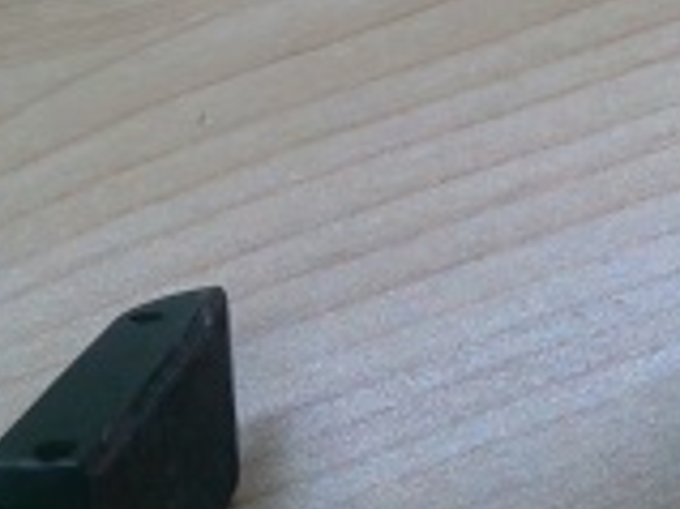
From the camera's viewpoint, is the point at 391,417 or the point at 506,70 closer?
the point at 391,417

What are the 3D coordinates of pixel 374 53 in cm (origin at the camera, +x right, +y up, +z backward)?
(0.6, 3.0, -14.0)

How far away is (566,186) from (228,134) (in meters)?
0.048

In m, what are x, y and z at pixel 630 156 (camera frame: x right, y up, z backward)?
(0.041, 0.014, -0.126)

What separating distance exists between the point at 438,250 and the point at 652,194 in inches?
1.20

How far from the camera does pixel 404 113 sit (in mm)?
133

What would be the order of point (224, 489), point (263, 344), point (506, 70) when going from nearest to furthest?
point (224, 489), point (263, 344), point (506, 70)

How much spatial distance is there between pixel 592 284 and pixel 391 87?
42mm

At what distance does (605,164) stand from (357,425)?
5.1cm

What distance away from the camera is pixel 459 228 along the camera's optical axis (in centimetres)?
12.2

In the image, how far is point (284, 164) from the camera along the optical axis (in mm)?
130

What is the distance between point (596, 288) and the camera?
115 millimetres

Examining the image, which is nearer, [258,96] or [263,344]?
[263,344]

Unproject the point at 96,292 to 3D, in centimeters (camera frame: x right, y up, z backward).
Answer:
(-3.1, -0.5, -12.1)

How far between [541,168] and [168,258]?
5.1cm

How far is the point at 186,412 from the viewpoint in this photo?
0.257 ft

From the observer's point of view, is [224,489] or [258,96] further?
[258,96]

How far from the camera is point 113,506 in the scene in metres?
0.064

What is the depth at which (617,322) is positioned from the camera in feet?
0.368

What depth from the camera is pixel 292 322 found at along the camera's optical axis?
0.116m

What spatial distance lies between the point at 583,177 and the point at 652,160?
0.010 metres

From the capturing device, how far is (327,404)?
0.110 metres

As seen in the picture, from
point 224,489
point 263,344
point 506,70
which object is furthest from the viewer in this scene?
point 506,70
